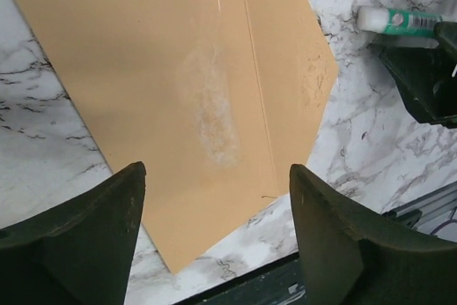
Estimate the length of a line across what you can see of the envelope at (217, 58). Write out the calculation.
Real size ≈ 15.6 cm
Edge pixels: (89, 132), (310, 5)
Size in the image = √((310 - 89)² + (132 - 5)²) = 255 px
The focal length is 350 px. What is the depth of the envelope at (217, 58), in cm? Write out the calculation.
Depth = focal length · real size / size in the image = 350 · 15.6 / 255 = 21.4 cm
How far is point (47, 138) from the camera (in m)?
0.169
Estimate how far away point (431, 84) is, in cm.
29.6
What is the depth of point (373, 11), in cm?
27.1
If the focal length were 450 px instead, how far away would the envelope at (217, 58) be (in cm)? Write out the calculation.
Depth = focal length · real size / size in the image = 450 · 15.6 / 255 = 27.5 cm
